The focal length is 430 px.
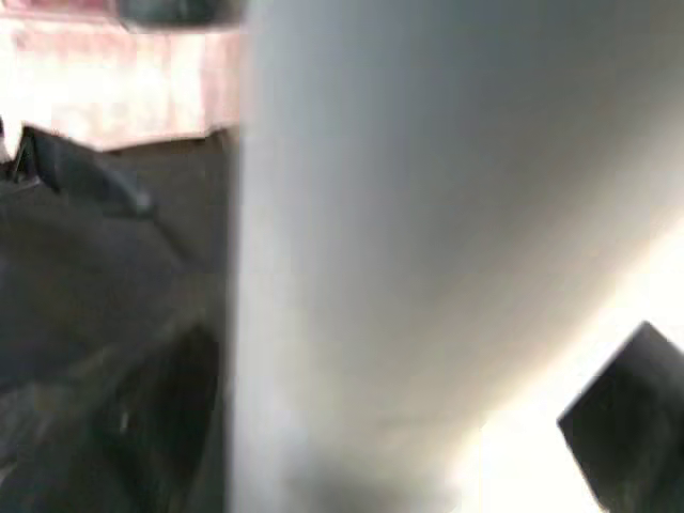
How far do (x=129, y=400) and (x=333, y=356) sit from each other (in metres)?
0.030

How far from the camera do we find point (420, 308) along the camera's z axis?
54mm

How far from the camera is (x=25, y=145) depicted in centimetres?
19.6

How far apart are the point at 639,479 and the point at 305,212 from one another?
63mm

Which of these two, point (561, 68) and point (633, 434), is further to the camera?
point (633, 434)

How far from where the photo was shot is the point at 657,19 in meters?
0.039

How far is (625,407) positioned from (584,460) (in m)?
0.012

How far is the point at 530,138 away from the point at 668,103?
1.3 centimetres

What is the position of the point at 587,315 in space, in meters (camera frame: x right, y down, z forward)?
(0.034, 0.009, 0.059)

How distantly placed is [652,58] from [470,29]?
1.7 cm

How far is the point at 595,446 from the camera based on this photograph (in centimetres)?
6.9

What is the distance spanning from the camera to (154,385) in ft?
0.212

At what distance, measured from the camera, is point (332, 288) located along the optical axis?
5.4cm

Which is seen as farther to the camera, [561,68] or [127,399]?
[127,399]

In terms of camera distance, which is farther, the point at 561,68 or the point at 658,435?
the point at 658,435

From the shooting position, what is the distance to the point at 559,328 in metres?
0.058

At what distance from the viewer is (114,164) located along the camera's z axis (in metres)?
0.191

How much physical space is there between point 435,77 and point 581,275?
0.102ft

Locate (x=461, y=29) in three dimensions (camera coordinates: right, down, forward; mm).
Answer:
(11, -21, 41)

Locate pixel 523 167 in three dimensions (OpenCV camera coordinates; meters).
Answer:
(0.019, -0.009, 0.045)

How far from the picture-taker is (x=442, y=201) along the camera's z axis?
4.8 centimetres
